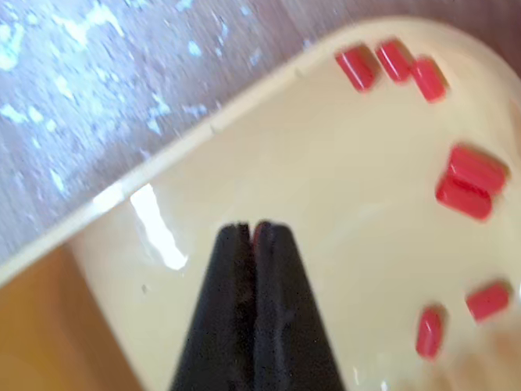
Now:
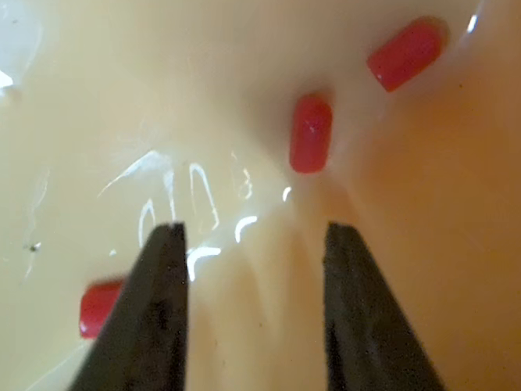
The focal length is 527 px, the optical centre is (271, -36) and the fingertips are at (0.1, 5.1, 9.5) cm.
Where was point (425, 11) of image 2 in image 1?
[498, 273]
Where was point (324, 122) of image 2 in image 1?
[437, 326]
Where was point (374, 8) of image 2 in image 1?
[470, 269]
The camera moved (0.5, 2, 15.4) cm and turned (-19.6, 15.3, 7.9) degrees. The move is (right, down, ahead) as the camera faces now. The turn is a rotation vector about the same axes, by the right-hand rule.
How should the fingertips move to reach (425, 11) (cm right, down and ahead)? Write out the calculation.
In image 1: (498, 273)
Lens distortion: small
Corrected for the turn = (498, 273) rotated by (19.6, -15.3, -7.9) degrees = (350, 33)
Parallax in x = 350 - 425 = -75 px
Pixels from centre = 350 - 271 = 79 px
Depth = (focal length * move right - pixels from centre * move ahead) / parallax = (527 * 0.5 - 79 * 15.4) / (-75) = (263.5 - 1216.6) / (-75) = -953.1 / (-75) = 12.7 cm
Right of the camera = (x - centre x) * depth / focal length = (425 - 271) * 12.7 / 527 = 3.7 cm
Down from the camera = (y - centre y) * depth / focal length = (11 - (-36)) * 12.7 / 527 = 1.1 cm
From the fingertips = (right, down, depth) - fingertips = (3.7, 1.1, 12.7) - (0.1, 5.1, 9.5) = (3.6, -4.0, 3.2) cm
Between the fingers? no
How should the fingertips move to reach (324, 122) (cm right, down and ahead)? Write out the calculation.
In image 1: (437, 326)
Lens distortion: small, but non-square pixels can throw off triangulation
Depth by eye: about 13.0 cm
Right of the camera: about 1.3 cm
Down from the camera: about 3.6 cm
From the fingertips = (right, down, depth) - fingertips = (1.3, 3.6, 13.0) - (0.1, 5.1, 9.5) = (1.2, -1.5, 3.5) cm
Between the fingers? no
